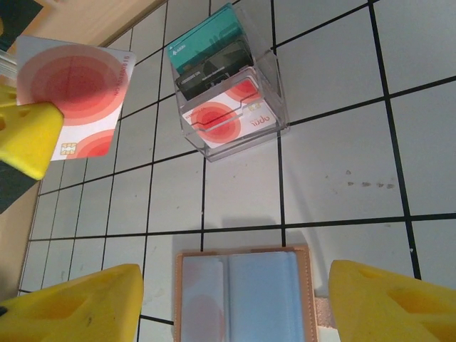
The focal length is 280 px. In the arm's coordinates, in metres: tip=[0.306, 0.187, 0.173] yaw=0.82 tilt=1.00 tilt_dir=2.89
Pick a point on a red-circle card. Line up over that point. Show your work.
Red-circle card: at (71, 96)
Where the gripper would land: (360, 277)
Error right in the image ≈ -0.085 m
Error up in the image ≈ 0.094 m
Image right, in the arm's axes = (cos(yaw), sin(yaw)) = (cos(0.82), sin(0.82)) = (0.682, 0.731)
Image up, in the arm's axes = (-sin(yaw), cos(yaw)) = (-0.731, 0.682)
Move = error right × image right + error up × image up = -0.085 × (0.682, 0.731) + 0.094 × (-0.731, 0.682) = (-0.127, 0.002) m
Target = tip + move = (0.306, 0.187) + (-0.127, 0.002) = (0.179, 0.189) m
Length of the move = √((-0.127)² + 0.002²) = 0.127 m
Lined up before moving (within 0.02 m)? 0.127 ≥ 0.02, so no
